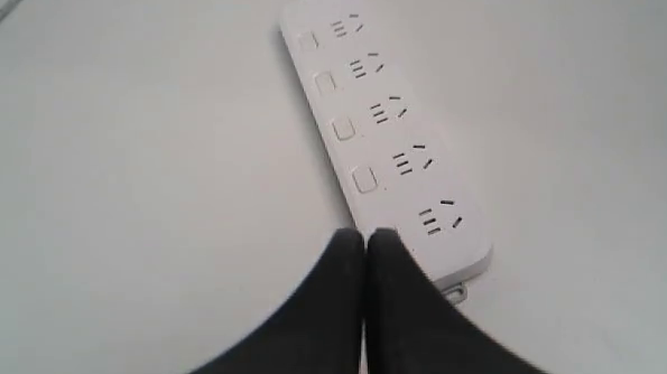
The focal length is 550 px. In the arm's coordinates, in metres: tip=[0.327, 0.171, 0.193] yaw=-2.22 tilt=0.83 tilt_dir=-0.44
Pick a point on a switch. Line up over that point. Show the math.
Switch: pixel (364, 179)
Spot straight below the gripper: (435, 368)
Error right in the picture ≈ -0.037 m
Error up in the picture ≈ 0.106 m
Picture right, in the arm's axes = (cos(yaw), sin(yaw)) = (cos(-2.22), sin(-2.22)) = (-0.605, -0.797)
Picture up, in the arm's axes = (-sin(yaw), cos(yaw)) = (0.797, -0.605)
Move = error right × picture right + error up × picture up = -0.037 × (-0.605, -0.797) + 0.106 × (0.797, -0.605) = (0.107, -0.035) m
Target = tip + move = (0.327, 0.171) + (0.107, -0.035) = (0.434, 0.136) m
Length of the move = √(0.107² + (-0.035)²) = 0.113 m
Lined up before the move (within 0.02 m)? 0.113 ≥ 0.02, so no
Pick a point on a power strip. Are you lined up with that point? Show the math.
Power strip: pixel (395, 168)
Spot straight below the gripper: (435, 368)
Error right in the picture ≈ -0.018 m
Error up in the picture ≈ 0.113 m
Picture right, in the arm's axes = (cos(yaw), sin(yaw)) = (cos(-2.22), sin(-2.22)) = (-0.605, -0.797)
Picture up, in the arm's axes = (-sin(yaw), cos(yaw)) = (0.797, -0.605)
Move = error right × picture right + error up × picture up = -0.018 × (-0.605, -0.797) + 0.113 × (0.797, -0.605) = (0.101, -0.054) m
Target = tip + move = (0.327, 0.171) + (0.101, -0.054) = (0.428, 0.117) m
Length of the move = √(0.101² + (-0.054)²) = 0.115 m
Lined up (within 0.02 m)? 0.115 ≥ 0.02, so no
